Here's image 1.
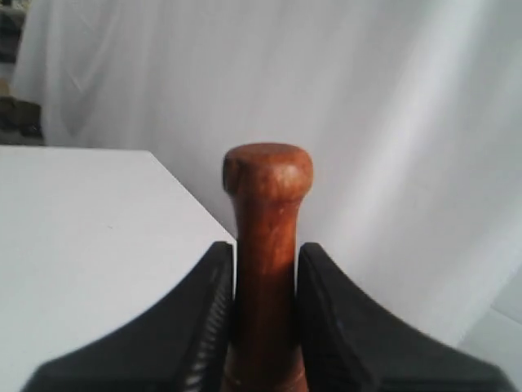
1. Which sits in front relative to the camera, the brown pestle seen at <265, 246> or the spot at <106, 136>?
the brown pestle seen at <265, 246>
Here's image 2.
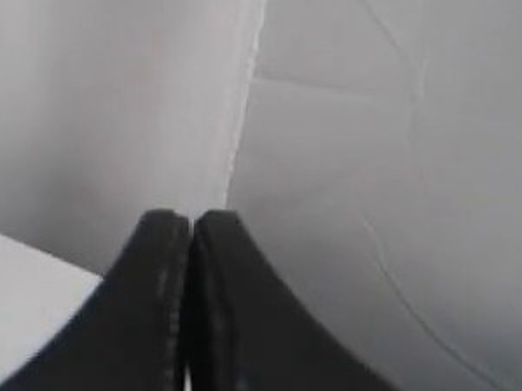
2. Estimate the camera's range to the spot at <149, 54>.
roughly 25.3 inches
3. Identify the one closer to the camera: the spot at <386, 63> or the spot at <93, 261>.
the spot at <386, 63>
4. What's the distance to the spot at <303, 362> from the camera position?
roughly 3.2 inches
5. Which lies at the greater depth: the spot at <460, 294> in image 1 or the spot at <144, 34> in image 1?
the spot at <144, 34> in image 1
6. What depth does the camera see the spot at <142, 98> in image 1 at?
roughly 50.3 inches
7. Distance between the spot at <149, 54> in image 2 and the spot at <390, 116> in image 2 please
roughly 7.3 inches
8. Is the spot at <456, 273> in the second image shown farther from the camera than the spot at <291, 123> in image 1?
no
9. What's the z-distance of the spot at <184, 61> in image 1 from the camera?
roughly 42.2 inches
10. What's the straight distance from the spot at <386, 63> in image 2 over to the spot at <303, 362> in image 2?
roughly 20.8 inches
